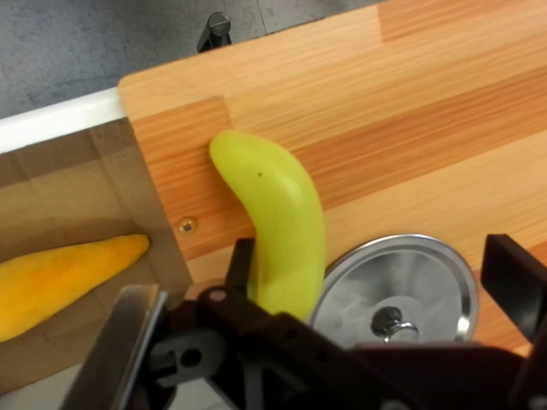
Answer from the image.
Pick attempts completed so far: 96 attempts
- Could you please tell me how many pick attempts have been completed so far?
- 96 attempts.
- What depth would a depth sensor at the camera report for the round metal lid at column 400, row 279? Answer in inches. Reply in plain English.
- 7.8 inches, roughly.
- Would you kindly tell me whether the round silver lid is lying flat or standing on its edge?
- The lid is lying flat with its knob facing up.
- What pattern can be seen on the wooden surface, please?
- Striped wood grain in lighter and darker planks.
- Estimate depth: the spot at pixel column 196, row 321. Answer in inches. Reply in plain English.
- About 4.4 inches from the camera.
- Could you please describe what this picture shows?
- A close-up view past dark gripper parts shows a yellow-green, banana-shaped object and a round silver lid by a wooden surface, with an orange-yellow object lying to the left.
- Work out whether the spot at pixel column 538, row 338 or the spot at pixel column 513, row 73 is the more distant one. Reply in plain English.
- The more distant is the spot at pixel column 513, row 73.
